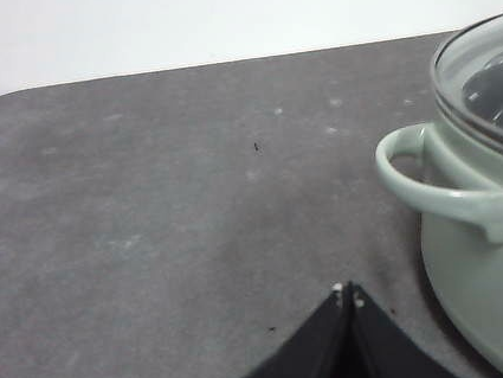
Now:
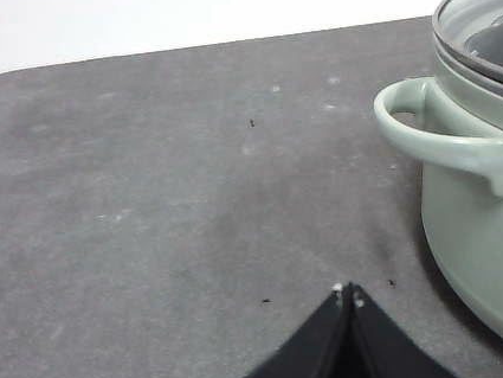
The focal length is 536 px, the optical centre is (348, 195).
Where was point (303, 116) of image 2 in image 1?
[306, 140]
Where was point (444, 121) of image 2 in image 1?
[441, 169]
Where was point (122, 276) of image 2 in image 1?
[133, 304]
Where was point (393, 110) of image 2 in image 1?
[393, 156]
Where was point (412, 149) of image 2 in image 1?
[411, 201]
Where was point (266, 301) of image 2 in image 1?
[273, 329]
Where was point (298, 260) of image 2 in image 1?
[303, 287]
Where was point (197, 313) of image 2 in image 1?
[206, 341]
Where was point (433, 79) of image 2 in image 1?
[431, 126]
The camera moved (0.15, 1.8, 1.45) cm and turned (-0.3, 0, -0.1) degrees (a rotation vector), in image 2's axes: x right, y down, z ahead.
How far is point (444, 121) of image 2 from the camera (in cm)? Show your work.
Same point in image 1: (441, 169)
Lens distortion: small
Corrected for the turn = (441, 169) rotated by (0.3, 0, 0.1) degrees = (441, 166)
Parallax in y = 166 − 121 = 45 px
Pixels from centre = 166 − 195 = -29 px
Depth = (focal length × move down − pixels from centre × move ahead) ÷ parallax = (536 × 1.8 − (-29) × 1.45) ÷ 45 = (964.8 − (-42.05)) ÷ 45 = 1006.85 ÷ 45 = 22.4 cm
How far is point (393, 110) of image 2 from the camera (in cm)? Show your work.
Same point in image 1: (393, 156)
Lens distortion: small
Corrected for the turn = (393, 156) rotated by (0.3, 0, 0.1) degrees = (393, 153)
Parallax in y = 153 − 110 = 43 px
Pixels from centre = 153 − 195 = -42 px
Depth = (focal length × move down − pixels from centre × move ahead) ÷ parallax = (536 × 1.8 − (-42) × 1.45) ÷ 43 = (964.8 − (-60.9)) ÷ 43 = 1025.7 ÷ 43 = 23.9 cm
